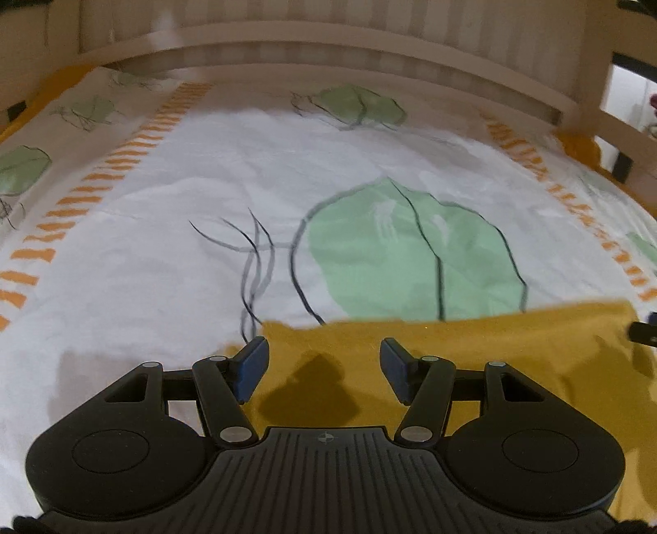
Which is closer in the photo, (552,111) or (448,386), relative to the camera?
(448,386)

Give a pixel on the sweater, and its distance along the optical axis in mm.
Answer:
(472, 349), 198 mm

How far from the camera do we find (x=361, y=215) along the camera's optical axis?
309 millimetres

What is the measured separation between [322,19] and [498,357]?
92.7 centimetres

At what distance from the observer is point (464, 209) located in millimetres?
338

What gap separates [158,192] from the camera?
12.64 inches

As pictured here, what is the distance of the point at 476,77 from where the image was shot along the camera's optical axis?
75.3 centimetres

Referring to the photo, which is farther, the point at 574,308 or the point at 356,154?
the point at 356,154

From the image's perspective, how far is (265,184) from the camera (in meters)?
0.353

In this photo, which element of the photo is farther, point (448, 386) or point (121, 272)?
point (121, 272)

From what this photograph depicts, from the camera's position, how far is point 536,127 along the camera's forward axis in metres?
0.779

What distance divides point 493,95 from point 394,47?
0.388 meters

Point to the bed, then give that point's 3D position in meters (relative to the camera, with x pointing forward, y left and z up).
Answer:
(164, 247), at (0.256, 0.149, 0.026)

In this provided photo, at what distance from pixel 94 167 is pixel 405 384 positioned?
52.6 cm

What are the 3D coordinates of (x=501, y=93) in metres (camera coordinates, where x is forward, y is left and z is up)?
(0.776, -0.603, 0.618)

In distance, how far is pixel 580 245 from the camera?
325 millimetres

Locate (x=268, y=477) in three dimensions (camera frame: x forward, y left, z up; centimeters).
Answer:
(4.8, 1.1, -3.8)

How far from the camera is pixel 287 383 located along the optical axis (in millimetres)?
173

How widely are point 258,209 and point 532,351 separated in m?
0.294
